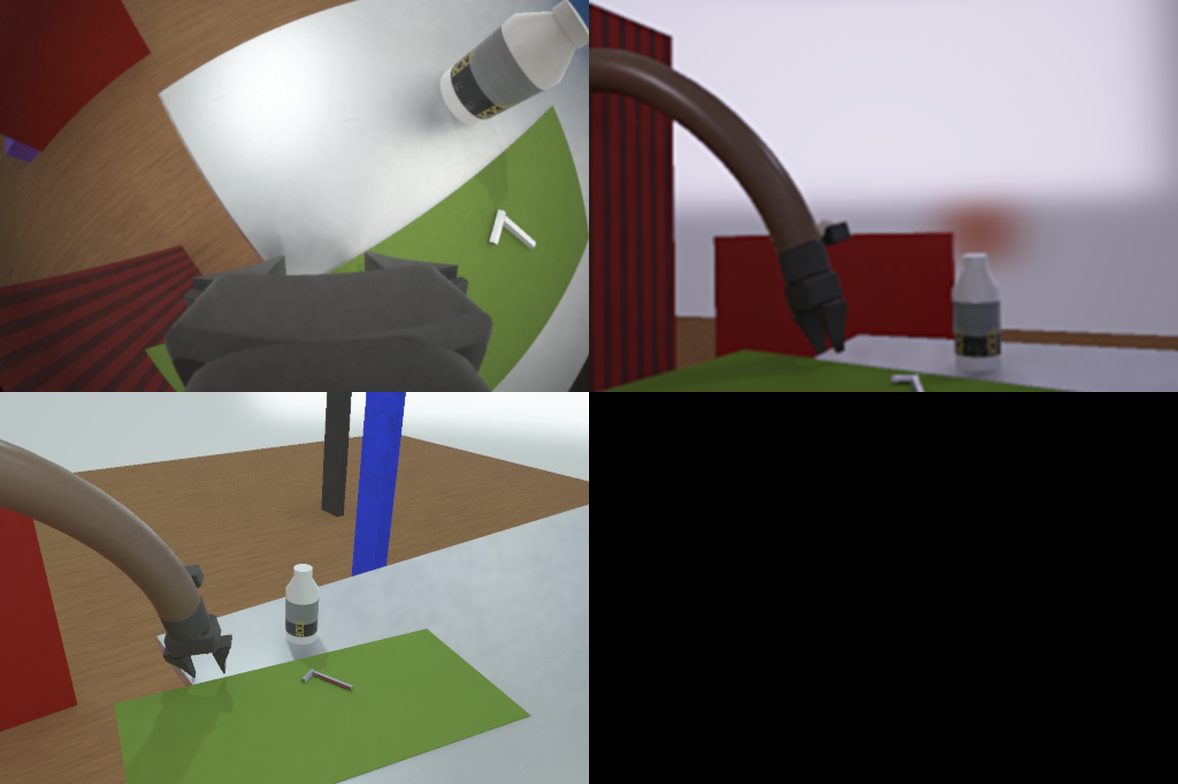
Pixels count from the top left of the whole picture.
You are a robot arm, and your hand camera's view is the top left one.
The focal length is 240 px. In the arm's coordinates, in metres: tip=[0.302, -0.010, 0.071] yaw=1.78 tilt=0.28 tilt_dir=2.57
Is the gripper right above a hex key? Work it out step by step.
Hex key: at (510, 227)
Going straight down, the gripper lands at: (321, 260)
Gap right in the picture ≈ 0.165 m
Gap up in the picture ≈ 0.002 m
Picture right, in the arm's axes = (cos(yaw), sin(yaw)) = (cos(1.78), sin(1.78)) = (-0.208, 0.978)
Picture up, in the arm's axes = (-sin(yaw), cos(yaw)) = (-0.978, -0.208)
Move = gap right × picture right + gap up × picture up = 0.165 × (-0.208, 0.978) + 0.002 × (-0.978, -0.208) = (-0.036, 0.161) m
Target = tip + move = (0.302, -0.010) + (-0.036, 0.161) = (0.266, 0.151) m
Length of the move = √((-0.036)² + 0.161²) = 0.165 m
Lined up (within 0.02 m)? 0.165 ≥ 0.02, so no
